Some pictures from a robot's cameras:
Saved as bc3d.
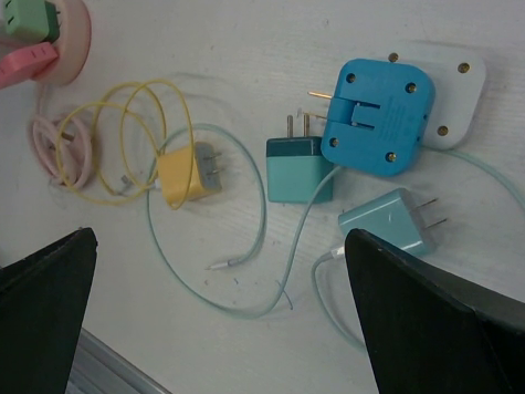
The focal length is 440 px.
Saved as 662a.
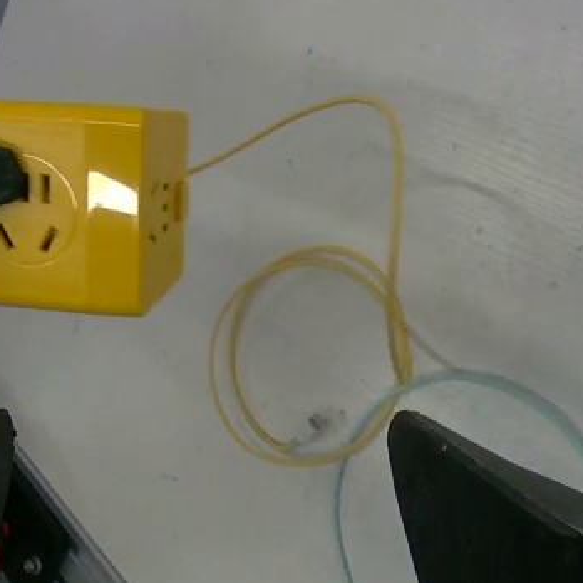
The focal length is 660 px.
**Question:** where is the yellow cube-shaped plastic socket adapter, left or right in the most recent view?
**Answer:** left

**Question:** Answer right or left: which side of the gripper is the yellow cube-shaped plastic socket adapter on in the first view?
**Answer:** left

